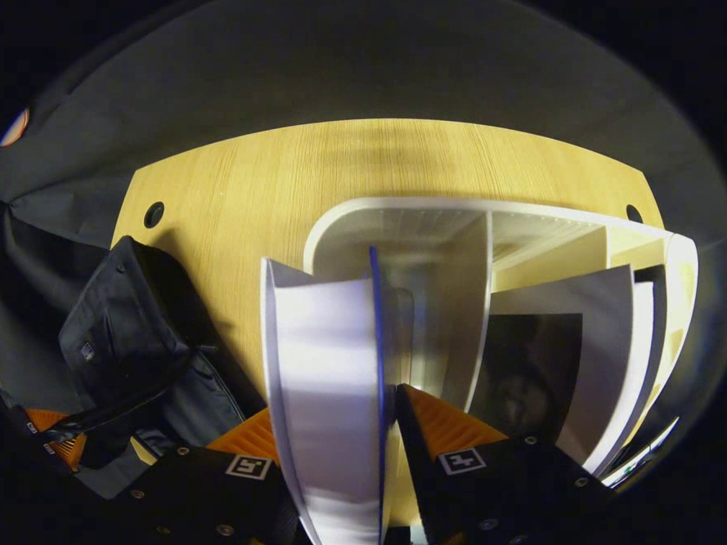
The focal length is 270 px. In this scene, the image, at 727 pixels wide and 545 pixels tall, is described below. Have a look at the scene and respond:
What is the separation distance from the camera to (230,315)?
30.8 centimetres

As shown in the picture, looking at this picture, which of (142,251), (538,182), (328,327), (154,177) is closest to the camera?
(328,327)

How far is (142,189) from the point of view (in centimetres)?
35.5

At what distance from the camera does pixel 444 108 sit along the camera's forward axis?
10.88 inches

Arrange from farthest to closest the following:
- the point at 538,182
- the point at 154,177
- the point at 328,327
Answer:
the point at 154,177, the point at 538,182, the point at 328,327

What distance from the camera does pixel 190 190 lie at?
1.107 ft

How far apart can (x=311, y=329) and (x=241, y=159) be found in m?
0.365

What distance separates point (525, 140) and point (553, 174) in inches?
2.89

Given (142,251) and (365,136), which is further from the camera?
(365,136)

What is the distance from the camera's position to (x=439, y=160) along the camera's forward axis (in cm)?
30.5

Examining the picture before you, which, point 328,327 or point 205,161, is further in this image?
point 205,161

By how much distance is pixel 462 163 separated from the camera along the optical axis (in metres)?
0.301

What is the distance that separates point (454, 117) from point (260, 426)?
432mm

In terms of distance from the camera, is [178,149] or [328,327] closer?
[328,327]

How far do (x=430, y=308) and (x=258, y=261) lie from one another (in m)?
0.216

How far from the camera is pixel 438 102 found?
0.864ft

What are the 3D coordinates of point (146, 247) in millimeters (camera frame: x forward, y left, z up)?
(258, 285, 41)

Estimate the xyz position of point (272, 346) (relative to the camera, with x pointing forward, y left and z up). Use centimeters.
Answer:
(8.6, 3.2, -3.0)

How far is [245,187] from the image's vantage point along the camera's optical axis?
0.325 metres

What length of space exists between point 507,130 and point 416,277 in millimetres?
307

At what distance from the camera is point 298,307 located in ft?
0.294

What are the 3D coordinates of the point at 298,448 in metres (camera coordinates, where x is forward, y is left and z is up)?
(0.077, 0.024, -0.077)

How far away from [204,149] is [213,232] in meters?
0.189
